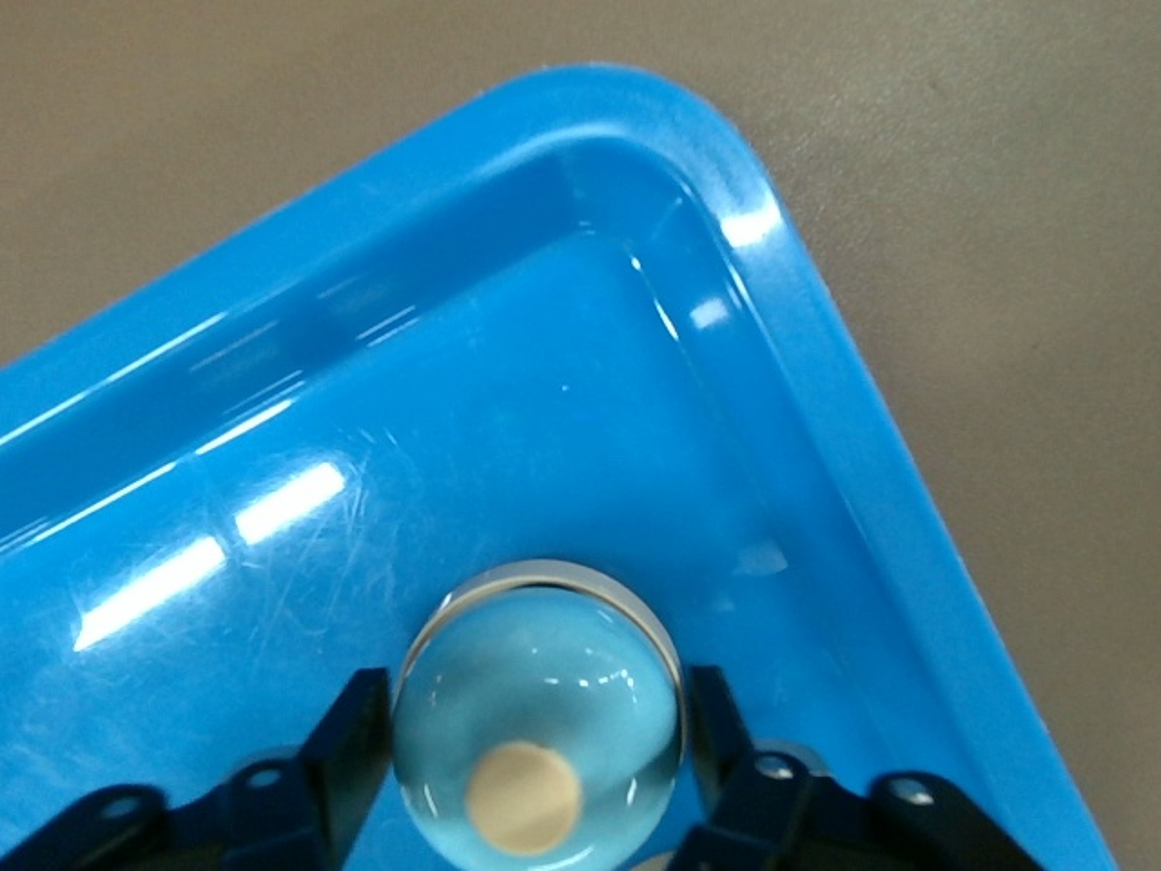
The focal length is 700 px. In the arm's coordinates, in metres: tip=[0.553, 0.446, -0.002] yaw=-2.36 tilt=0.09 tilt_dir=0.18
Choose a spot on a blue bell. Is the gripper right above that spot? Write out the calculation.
Blue bell: pixel (539, 724)
Going straight down, the gripper lands at: (538, 694)
Error right in the picture ≈ 0.006 m
Error up in the picture ≈ 0.012 m, after correcting for the viewing angle (in raw pixels, the point is below the landing spot)
Picture right, in the arm's axes = (cos(yaw), sin(yaw)) = (cos(-2.36), sin(-2.36)) = (-0.710, -0.704)
Picture up, in the arm's axes = (-sin(yaw), cos(yaw)) = (0.704, -0.710)
Move = error right * picture right + error up * picture up = 0.006 * (-0.710, -0.704) + 0.012 * (0.704, -0.710) = (0.004, -0.013) m
Target = tip + move = (0.553, 0.446) + (0.004, -0.013) = (0.557, 0.433) m
Distance to move = sqrt(0.004^2 + (-0.013)^2) = 0.014 m
Lined up (within 0.02 m)? 0.014 < 0.02, so yes
